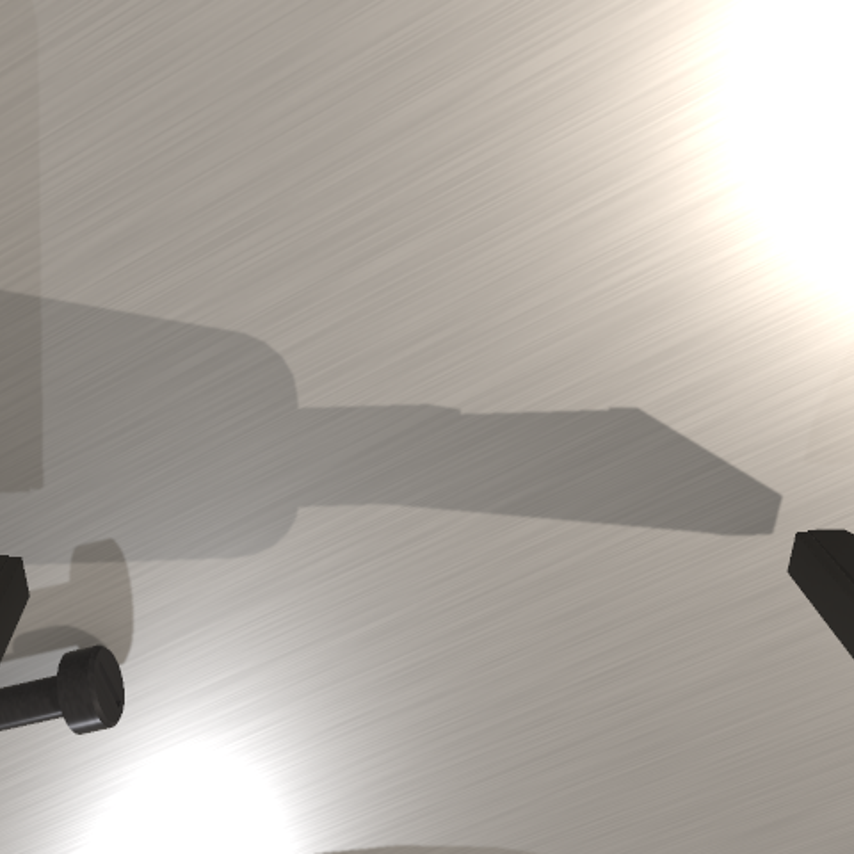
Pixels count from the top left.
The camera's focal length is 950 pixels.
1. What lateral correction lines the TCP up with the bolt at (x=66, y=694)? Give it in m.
left 0.046 metres
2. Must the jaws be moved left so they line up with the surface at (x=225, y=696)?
yes
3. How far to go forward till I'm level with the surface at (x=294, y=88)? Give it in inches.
0.2 inches
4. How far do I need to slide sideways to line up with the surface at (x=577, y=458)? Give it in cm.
right 2.2 centimetres
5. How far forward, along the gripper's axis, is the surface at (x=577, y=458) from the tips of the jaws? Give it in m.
0.007 metres
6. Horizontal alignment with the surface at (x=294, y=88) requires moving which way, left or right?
left
